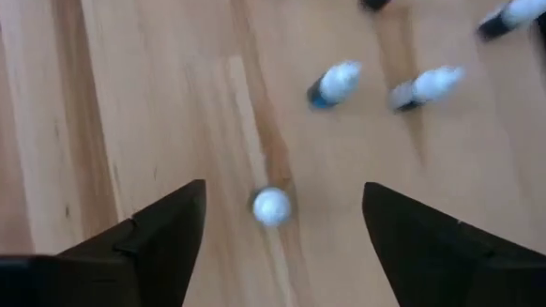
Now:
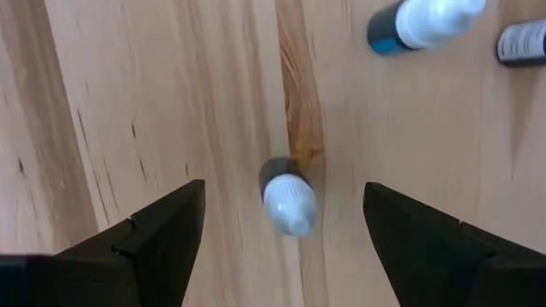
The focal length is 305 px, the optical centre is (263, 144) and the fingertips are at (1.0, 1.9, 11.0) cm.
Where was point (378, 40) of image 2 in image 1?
[314, 102]
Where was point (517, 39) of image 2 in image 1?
[398, 93]
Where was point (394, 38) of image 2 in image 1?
[320, 99]
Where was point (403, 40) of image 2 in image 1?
[326, 99]
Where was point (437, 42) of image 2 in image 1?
[344, 97]
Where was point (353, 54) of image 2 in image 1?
[301, 113]
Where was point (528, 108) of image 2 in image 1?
[421, 137]
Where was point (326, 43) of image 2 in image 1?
[283, 108]
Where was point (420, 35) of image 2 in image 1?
[334, 92]
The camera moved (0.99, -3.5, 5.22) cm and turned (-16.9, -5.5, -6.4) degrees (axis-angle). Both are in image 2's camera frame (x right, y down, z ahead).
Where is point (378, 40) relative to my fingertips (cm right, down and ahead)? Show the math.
In image 1: (314, 102)
Lens distortion: small
Without the rotation = (314, 102) rotated by (16.9, 5.5, 6.4) degrees = (361, 10)
Disparity in y = 10 - 40 = -30 px
Pixels from centre = 10 - 144 = -134 px
Depth = (focal length × move down - pixels from centre × move ahead) / disparity = (305 × (-3.5) - (-134) × 5.22) / (-30) = (-1067.5 - (-699.48)) / (-30) = -368.02 / (-30) = 12.3 cm
Right of the camera = (x - centre x) × depth / focal length = (378 - 263) × 12.3 / 305 = 4.6 cm
Down from the camera = (y - centre y) × depth / focal length = (40 - 144) × 12.3 / 305 = -4.2 cm
From the fingertips = (right, down, depth) - fingertips = (4.6, -4.2, 12.3) - (1.0, 1.9, 11.0) = (3.6, -6.1, 1.3) cm
Between the fingers? no
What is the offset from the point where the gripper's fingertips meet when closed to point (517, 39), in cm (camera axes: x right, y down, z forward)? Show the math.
In image 1: (398, 93)
Lens distortion: small
Without the rotation = (398, 93) rotated by (16.9, 5.5, 6.4) degrees = (461, 8)
Disparity in x = 461 - 517 = -56 px
Pixels from centre = 461 - 263 = 198 px
Depth = (focal length × move right - pixels from centre × move ahead) / disparity = (305 × 0.99 - 198 × 5.22) / (-56) = (301.95 - 1033.56) / (-56) = -731.61 / (-56) = 13.1 cm
Right of the camera ≈ 11.1 cm
Down from the camera ≈ -4.5 cm
From the fingertips = (right, down, depth) - fingertips = (11.1, -4.5, 13.1) - (1.0, 1.9, 11.0) = (10.1, -6.4, 2.1) cm
Between the fingers? no
